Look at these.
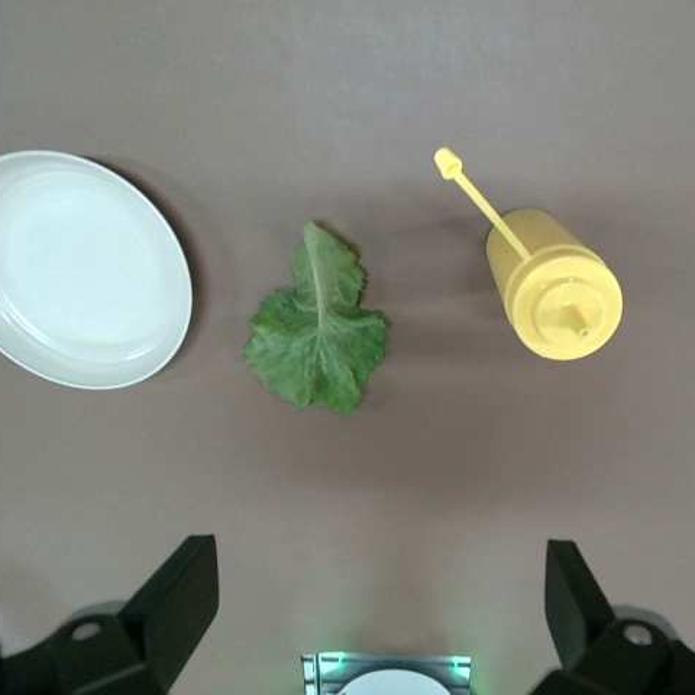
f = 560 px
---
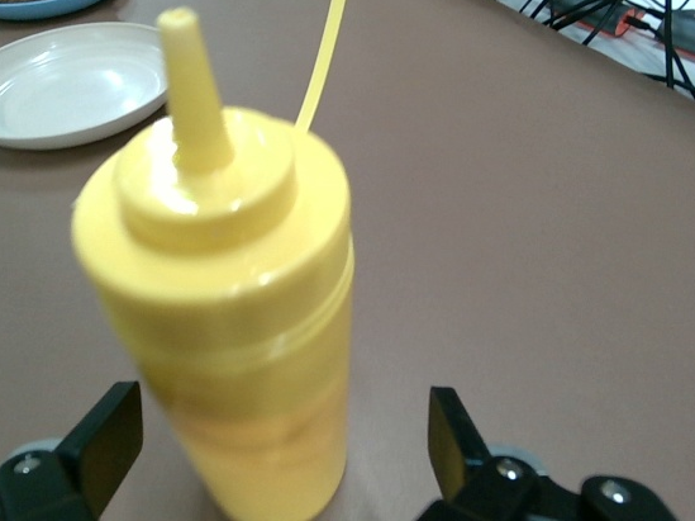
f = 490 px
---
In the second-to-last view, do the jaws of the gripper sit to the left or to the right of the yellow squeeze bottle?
Left
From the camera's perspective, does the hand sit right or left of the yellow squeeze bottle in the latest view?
Right
